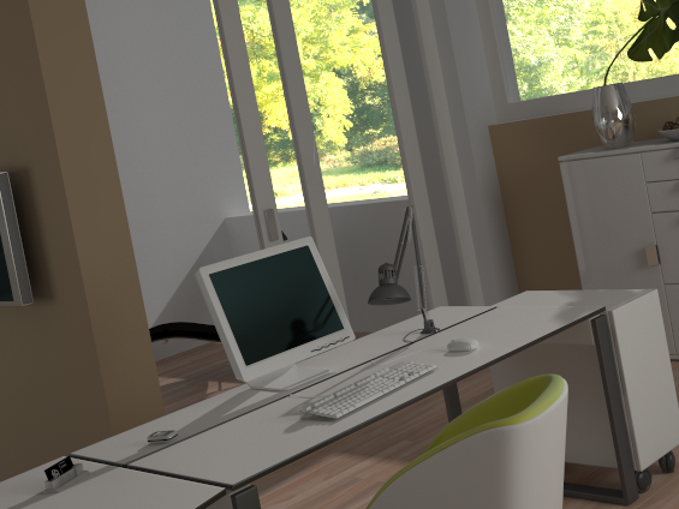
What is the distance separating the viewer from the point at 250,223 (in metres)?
8.28

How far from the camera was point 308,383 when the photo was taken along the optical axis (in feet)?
11.3

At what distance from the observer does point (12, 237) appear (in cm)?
469

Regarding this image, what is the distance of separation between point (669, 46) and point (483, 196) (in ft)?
5.32

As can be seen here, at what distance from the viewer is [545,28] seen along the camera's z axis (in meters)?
5.95

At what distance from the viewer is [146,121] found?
806 centimetres

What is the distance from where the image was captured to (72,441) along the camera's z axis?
4.91 meters

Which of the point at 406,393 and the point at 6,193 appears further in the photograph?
the point at 6,193

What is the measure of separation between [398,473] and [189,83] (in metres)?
6.29

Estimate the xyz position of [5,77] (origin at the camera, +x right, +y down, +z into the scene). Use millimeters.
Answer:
(-1435, -772, 4677)

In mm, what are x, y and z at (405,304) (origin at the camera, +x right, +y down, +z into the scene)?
(369, 272, 5923)

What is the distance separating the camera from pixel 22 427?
5.27m

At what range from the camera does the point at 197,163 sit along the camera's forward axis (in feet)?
27.4

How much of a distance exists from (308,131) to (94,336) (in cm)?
159

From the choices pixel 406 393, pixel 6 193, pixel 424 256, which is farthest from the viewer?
pixel 424 256

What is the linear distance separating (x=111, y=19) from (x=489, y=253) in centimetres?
350

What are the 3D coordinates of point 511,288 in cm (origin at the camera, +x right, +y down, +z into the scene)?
(104, 21, 638)

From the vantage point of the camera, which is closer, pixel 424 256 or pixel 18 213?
pixel 18 213

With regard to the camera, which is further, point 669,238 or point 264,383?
point 669,238

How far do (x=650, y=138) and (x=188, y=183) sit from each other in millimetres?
3979

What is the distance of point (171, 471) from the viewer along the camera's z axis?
2849mm

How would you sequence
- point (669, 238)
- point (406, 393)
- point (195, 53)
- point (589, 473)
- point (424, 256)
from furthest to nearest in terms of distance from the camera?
point (195, 53)
point (424, 256)
point (669, 238)
point (589, 473)
point (406, 393)

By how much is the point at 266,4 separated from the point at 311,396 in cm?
268
